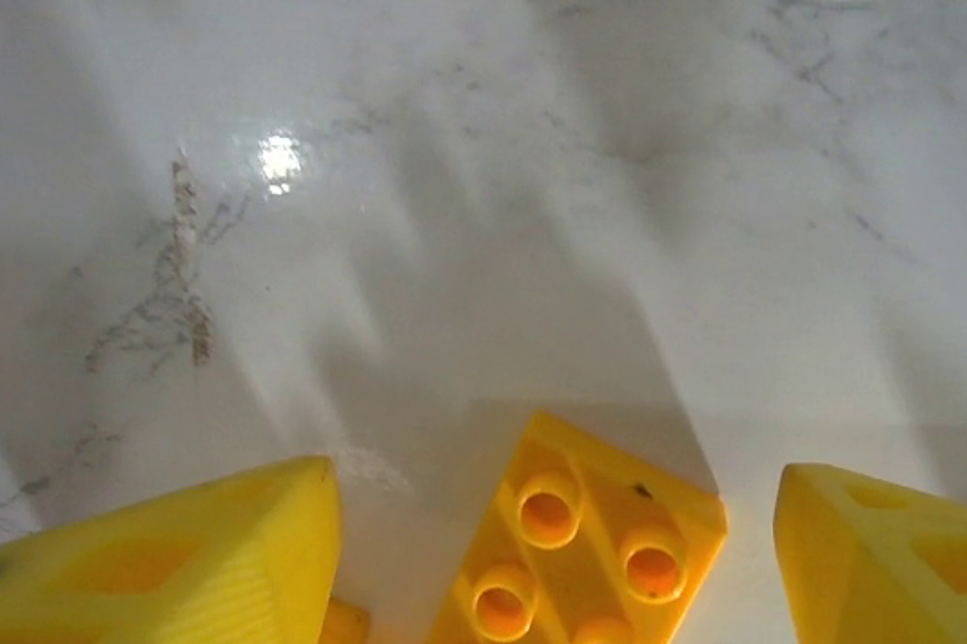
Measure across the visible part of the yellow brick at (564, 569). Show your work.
Real span ≈ 3.1 cm
Edge pixels: (478, 529), (679, 622)
Span in the image = √((679 - 478)² + (622 - 529)²) = 221 px
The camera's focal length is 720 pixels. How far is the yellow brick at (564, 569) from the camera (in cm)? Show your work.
Distance = focal length × real span / span in the image = 720 × 3.1 / 221 = 10.1 cm
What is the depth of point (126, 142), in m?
0.118
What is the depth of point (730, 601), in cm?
10.7
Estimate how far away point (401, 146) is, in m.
0.110
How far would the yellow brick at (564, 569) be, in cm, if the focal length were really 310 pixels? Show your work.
Distance = focal length × real span / span in the image = 310 × 3.1 / 221 = 4.3 cm
